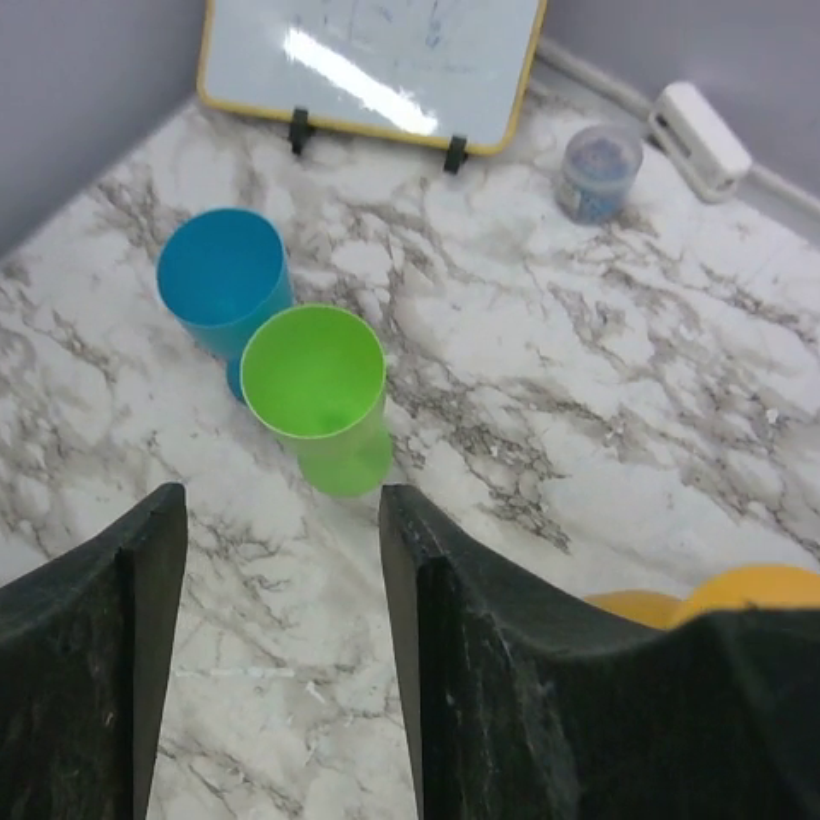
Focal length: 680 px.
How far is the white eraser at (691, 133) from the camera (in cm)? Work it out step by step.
Physical span ≈ 10.2 cm
Opposite edges: (662, 95), (735, 189)
Span in the image = √((735 - 662)² + (189 - 95)²) = 119 px
Depth = focal length × physical span / span in the image = 680 × 10.2 / 119 = 58.3 cm
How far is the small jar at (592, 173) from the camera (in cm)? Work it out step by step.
Physical span ≈ 5.5 cm
Opposite edges: (563, 166), (633, 183)
Span in the image = √((633 - 563)² + (183 - 166)²) = 72 px
Depth = focal length × physical span / span in the image = 680 × 5.5 / 72 = 51.9 cm
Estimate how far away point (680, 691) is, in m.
0.039
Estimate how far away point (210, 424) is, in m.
0.561
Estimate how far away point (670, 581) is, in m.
0.470
